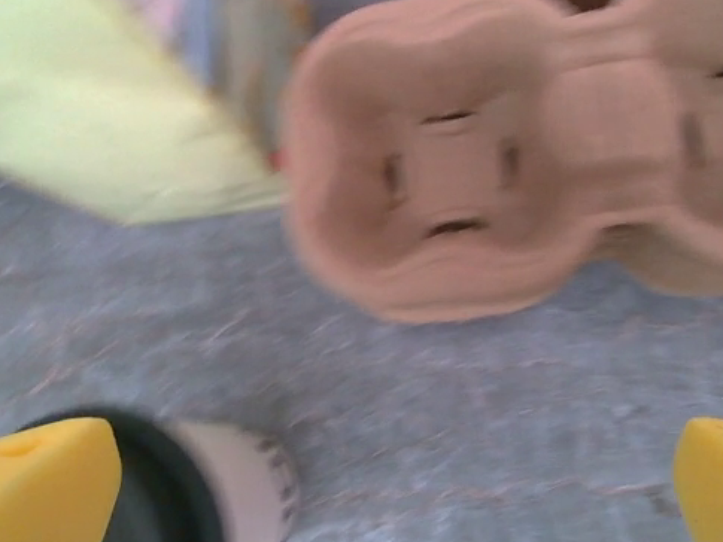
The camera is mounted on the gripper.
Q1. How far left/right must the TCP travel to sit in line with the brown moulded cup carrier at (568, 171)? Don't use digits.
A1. Right fifty-three millimetres

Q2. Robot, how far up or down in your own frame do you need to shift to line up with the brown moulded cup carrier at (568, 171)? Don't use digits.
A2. Up nine millimetres

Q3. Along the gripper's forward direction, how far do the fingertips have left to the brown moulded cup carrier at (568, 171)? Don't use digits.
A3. Ninety-nine millimetres

